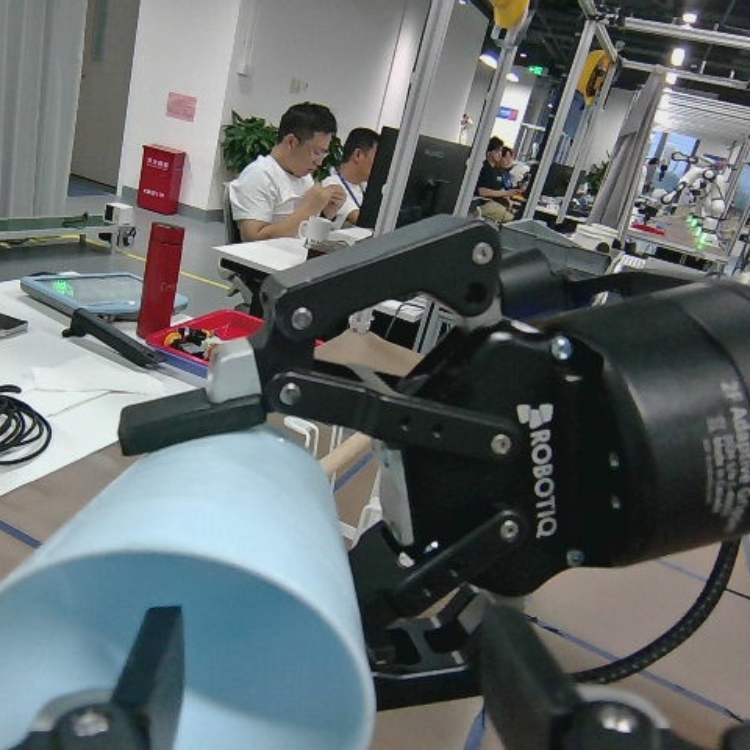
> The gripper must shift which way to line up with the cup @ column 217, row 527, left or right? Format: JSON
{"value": "left"}
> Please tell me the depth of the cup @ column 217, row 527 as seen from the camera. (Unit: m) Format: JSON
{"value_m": 0.134}
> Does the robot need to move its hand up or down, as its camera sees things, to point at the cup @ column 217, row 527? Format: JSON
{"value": "up"}
